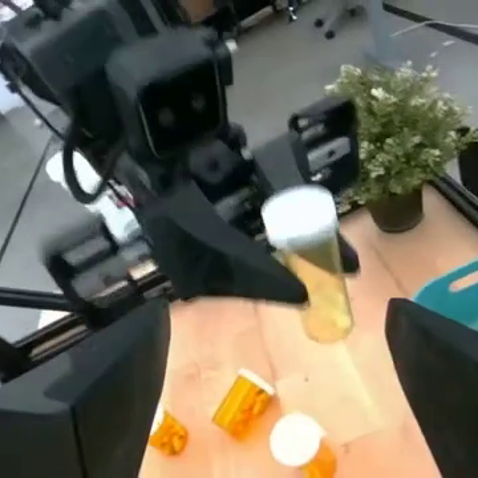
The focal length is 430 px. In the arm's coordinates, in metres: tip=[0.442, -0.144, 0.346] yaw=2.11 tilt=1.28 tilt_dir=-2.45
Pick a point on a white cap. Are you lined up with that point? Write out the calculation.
White cap: at (300, 210)
Going straight down, the gripper lands: below the picture
Gap right in the picture ≈ 0.009 m
Gap up in the picture ≈ 0.055 m
Picture right, in the arm's axes = (cos(yaw), sin(yaw)) = (cos(2.11), sin(2.11)) = (-0.513, 0.858)
Picture up, in the arm's axes = (-sin(yaw), cos(yaw)) = (-0.858, -0.513)
Move = gap right * picture right + gap up * picture up = 0.009 * (-0.513, 0.858) + 0.055 * (-0.858, -0.513) = (-0.052, -0.020) m
Goal = tip + move = (0.442, -0.144) + (-0.052, -0.020) = (0.390, -0.164) m
Distance to move = sqrt((-0.052)^2 + (-0.020)^2) = 0.056 m
Lined up (within 0.02 m)? 0.056 >= 0.02, so no
